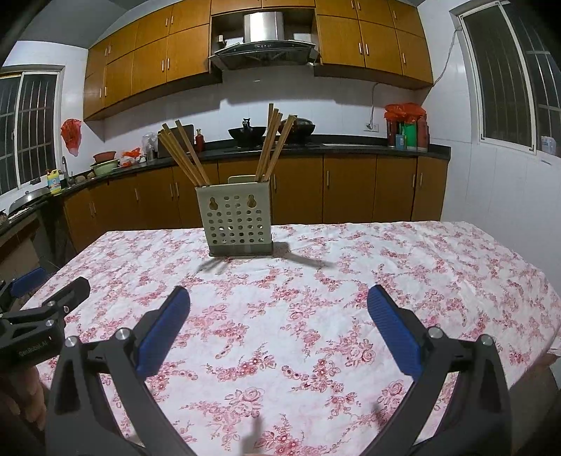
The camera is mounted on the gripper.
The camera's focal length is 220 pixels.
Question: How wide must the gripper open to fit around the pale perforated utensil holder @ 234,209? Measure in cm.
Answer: about 13.0 cm

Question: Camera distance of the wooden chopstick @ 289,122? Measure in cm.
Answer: about 29.4 cm

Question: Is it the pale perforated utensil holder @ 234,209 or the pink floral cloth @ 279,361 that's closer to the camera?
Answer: the pink floral cloth

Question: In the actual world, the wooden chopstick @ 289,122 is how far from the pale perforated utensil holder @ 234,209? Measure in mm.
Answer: about 178 mm

